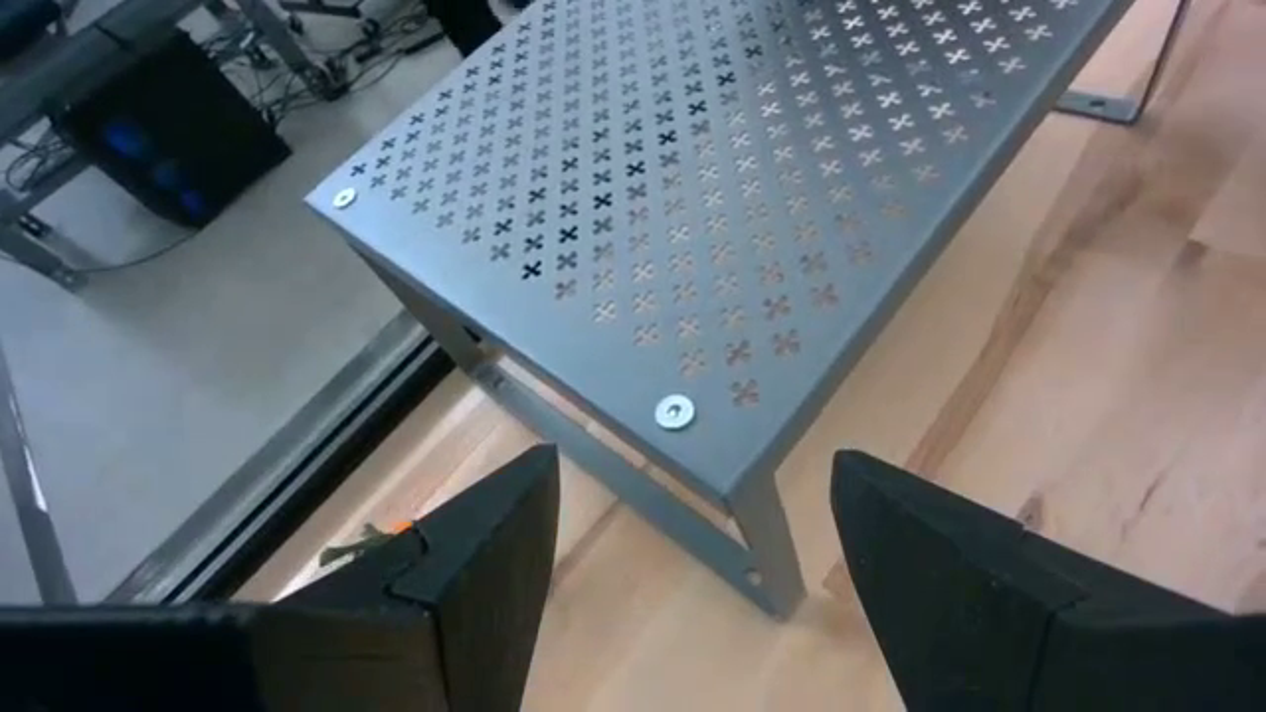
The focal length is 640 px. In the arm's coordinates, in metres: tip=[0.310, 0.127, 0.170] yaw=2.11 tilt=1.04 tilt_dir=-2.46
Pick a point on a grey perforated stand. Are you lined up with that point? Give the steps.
Grey perforated stand: pixel (752, 180)
Where the gripper would land if it went straight down: (774, 686)
Gap right in the image ≈ 0.020 m (measured parallel to the ground, though from here the point appears left of the landing spot)
Gap up in the image ≈ 0.105 m
Image right, in the arm's axes = (cos(yaw), sin(yaw)) = (cos(2.11), sin(2.11)) = (-0.513, 0.858)
Image up, in the arm's axes = (-sin(yaw), cos(yaw)) = (-0.858, -0.513)
Move = gap right × image right + gap up × image up = 0.020 × (-0.513, 0.858) + 0.105 × (-0.858, -0.513) = (-0.100, -0.037) m
Goal = tip + move = (0.310, 0.127) + (-0.100, -0.037) = (0.210, 0.090) m
Length of the move = √((-0.100)² + (-0.037)²) = 0.107 m
Lined up (within 0.02 m)? 0.107 ≥ 0.02, so no
